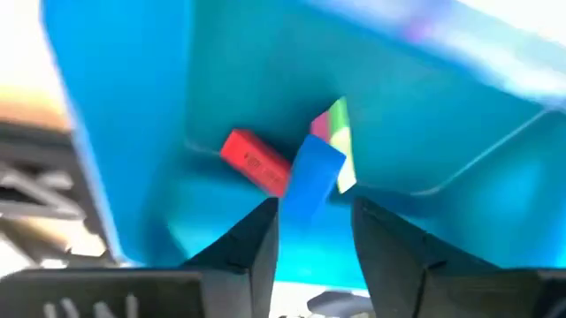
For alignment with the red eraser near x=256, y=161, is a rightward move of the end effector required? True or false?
False.
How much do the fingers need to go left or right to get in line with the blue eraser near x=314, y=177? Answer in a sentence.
Relative to the jaws, the side-to-side position of the blue eraser near x=314, y=177 is 0.1in right.
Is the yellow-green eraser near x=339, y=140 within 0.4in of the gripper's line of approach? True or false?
False.
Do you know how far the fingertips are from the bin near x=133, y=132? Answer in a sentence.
From the fingertips, the distance to the bin near x=133, y=132 comes to 2.6in.
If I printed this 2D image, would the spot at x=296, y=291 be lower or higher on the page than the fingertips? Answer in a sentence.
The spot at x=296, y=291 is lower in the 2D image.
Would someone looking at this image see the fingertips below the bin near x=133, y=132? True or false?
True.
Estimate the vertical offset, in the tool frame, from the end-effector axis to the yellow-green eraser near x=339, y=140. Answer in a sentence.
The TCP, moving up or down in gripper coordinates to center on the yellow-green eraser near x=339, y=140, needs to go 0.8in up.
